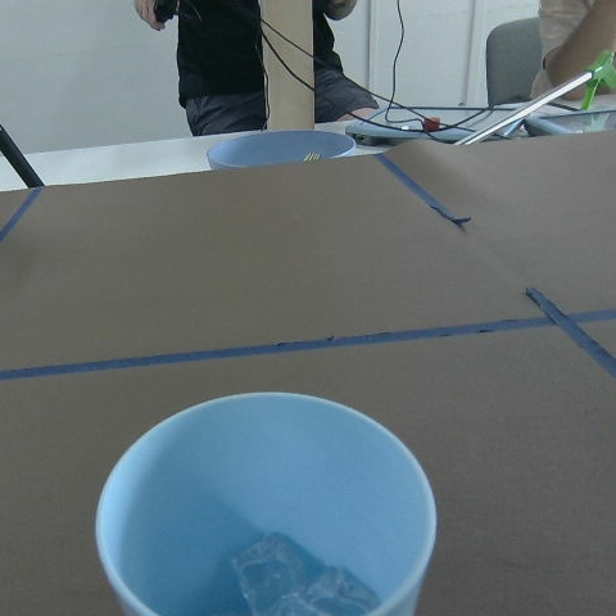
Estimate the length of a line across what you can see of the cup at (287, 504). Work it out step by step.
True size ≈ 8.4 cm
Opposite edges: (99, 504), (434, 504)
Apparent size = 434 − 99 = 335 px
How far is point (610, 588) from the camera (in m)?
0.20
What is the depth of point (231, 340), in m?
0.36
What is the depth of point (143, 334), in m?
0.38
